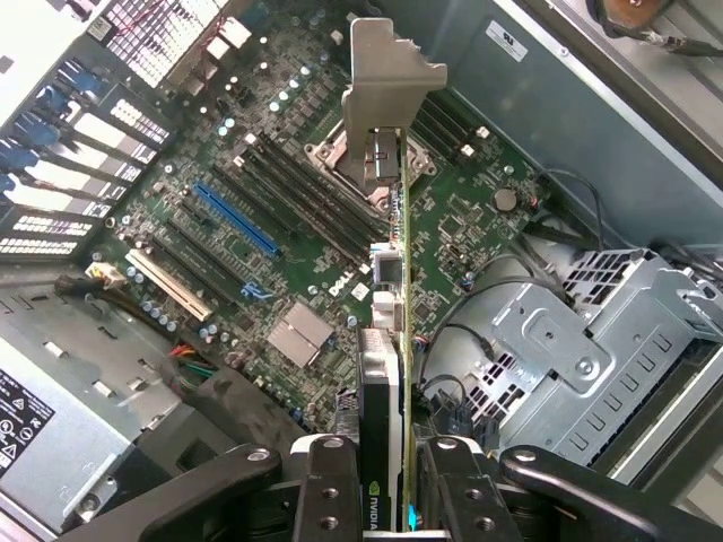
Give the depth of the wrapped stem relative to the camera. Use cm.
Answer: Wrapped stem not visible
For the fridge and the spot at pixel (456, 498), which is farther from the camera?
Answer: No fridge in this image
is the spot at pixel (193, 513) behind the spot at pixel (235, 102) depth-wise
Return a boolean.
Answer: False
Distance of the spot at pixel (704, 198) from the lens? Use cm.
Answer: Around 27.0 cm
